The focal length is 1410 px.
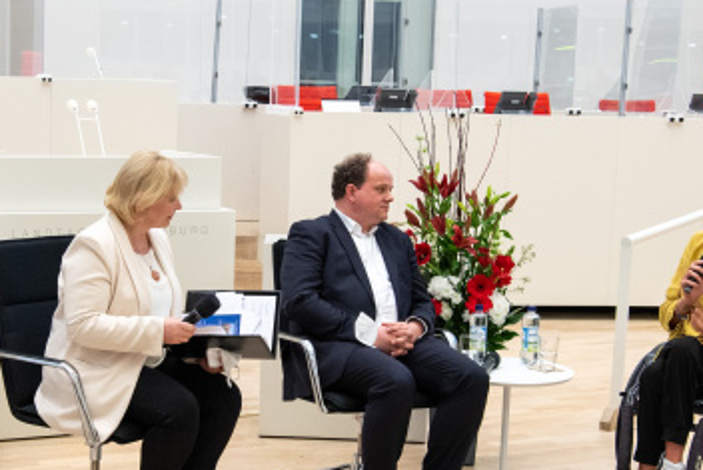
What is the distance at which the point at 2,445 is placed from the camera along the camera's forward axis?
5386 millimetres

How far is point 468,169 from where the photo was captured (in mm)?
8702

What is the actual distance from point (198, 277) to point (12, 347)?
1638 millimetres

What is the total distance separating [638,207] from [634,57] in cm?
119

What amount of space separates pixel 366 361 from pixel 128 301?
0.83 meters

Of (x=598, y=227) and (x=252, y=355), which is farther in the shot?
(x=598, y=227)

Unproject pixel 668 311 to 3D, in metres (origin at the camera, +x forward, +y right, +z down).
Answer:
(4.67, 1.03, 0.25)

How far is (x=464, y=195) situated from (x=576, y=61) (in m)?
4.68

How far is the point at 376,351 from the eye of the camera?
449 centimetres

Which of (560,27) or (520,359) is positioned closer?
(520,359)

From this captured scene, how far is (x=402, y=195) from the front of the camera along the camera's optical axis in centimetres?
867

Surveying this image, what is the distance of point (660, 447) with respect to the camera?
460 centimetres

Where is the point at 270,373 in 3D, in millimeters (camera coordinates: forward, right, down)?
(5669, -326, 557)

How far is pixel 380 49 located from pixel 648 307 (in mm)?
3410

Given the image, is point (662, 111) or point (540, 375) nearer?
point (540, 375)

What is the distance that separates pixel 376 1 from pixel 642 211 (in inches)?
235

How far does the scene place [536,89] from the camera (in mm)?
9777

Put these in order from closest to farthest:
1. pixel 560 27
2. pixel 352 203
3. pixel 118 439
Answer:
pixel 118 439, pixel 352 203, pixel 560 27

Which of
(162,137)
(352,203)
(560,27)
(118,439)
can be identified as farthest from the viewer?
(560,27)

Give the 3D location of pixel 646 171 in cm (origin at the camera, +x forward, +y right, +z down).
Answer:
(904, 184, -40)

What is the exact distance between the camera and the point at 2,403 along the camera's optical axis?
5484mm

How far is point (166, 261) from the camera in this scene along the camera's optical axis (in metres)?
4.20

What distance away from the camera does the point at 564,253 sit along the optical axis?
889 cm
